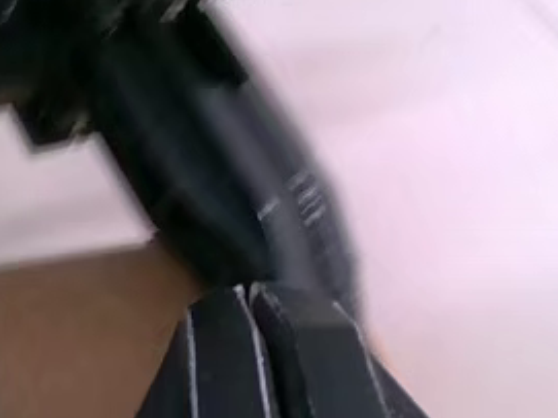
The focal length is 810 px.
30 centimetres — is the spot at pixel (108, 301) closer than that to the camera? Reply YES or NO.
YES
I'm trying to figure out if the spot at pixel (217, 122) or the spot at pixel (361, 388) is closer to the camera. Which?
the spot at pixel (361, 388)
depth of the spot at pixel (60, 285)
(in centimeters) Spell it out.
fourteen centimetres
